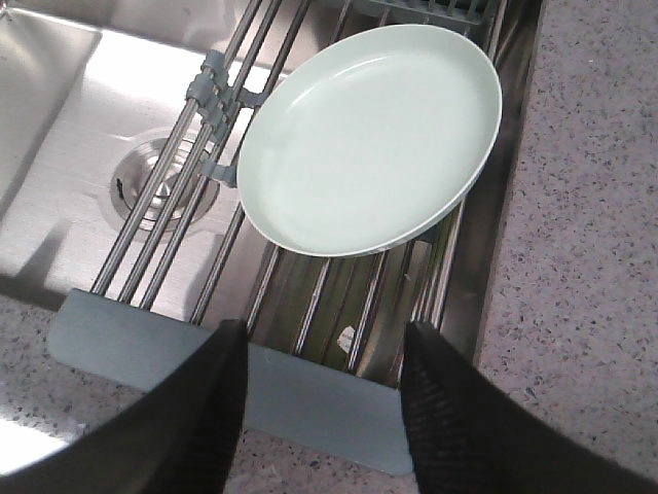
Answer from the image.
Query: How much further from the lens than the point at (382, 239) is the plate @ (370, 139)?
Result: Along the depth axis, the plate @ (370, 139) lies beyond the point at (382, 239) by 5.0 cm.
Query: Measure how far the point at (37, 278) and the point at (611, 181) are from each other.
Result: A straight line from the point at (37, 278) to the point at (611, 181) would be 46.9 cm long.
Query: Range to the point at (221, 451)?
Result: The picture puts the point at (221, 451) at a depth of 9.3 cm.
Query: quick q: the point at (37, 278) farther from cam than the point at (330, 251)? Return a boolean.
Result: True
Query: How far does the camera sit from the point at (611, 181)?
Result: From the viewpoint of this photo, the point at (611, 181) is 29.3 cm away.
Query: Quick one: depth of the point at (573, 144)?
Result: The range from the camera to the point at (573, 144) is 30.3 cm.
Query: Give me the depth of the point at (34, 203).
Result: The point at (34, 203) sits 49.2 cm from the camera.
